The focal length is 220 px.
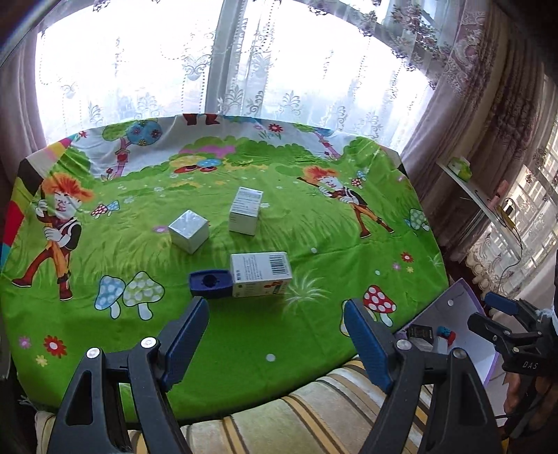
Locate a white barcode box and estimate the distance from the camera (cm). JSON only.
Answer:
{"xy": [259, 274], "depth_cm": 23.9}

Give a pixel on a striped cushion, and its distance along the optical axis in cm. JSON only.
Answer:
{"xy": [314, 415], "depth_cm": 13.8}

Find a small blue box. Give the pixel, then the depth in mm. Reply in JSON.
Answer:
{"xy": [210, 284], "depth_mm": 236}

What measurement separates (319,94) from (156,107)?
54.2cm

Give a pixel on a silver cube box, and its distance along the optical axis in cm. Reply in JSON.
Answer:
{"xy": [189, 235], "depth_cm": 26.1}

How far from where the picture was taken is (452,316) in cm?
39.1

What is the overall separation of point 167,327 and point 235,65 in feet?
2.298

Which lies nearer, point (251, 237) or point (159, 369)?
point (159, 369)

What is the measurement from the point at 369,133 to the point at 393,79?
0.964 ft

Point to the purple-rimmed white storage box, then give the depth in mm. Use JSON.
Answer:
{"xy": [453, 307], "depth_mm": 392}

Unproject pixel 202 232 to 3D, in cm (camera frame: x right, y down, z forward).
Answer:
(-9.9, -1.3, 28.4)

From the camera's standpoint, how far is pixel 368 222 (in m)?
0.429

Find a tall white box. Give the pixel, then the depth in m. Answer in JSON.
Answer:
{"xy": [246, 215], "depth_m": 0.302}

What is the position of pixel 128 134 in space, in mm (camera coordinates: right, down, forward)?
(-376, -275, 406)

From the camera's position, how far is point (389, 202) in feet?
1.549

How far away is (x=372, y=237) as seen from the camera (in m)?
0.396

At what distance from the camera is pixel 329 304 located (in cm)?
27.8

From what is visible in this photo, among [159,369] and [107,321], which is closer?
[159,369]

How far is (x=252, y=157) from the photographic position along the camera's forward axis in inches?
19.92

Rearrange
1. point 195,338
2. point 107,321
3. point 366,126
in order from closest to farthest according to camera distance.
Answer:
point 195,338, point 107,321, point 366,126

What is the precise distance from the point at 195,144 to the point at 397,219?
538 mm

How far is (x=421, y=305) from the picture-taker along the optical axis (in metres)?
0.303

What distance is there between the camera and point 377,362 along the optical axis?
0.224 ft
